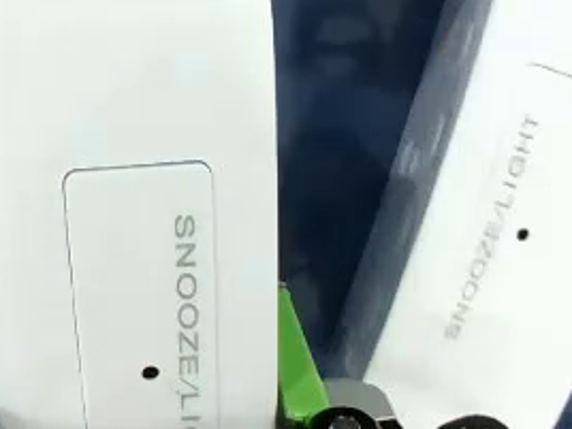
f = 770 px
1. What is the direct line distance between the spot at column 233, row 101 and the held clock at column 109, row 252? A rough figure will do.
roughly 3 centimetres
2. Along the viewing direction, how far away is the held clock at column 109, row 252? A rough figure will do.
Somewhere near 11 centimetres.
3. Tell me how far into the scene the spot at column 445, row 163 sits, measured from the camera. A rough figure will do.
That's 15 centimetres.
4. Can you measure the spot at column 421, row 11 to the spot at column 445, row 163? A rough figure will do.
Close to 8 centimetres.
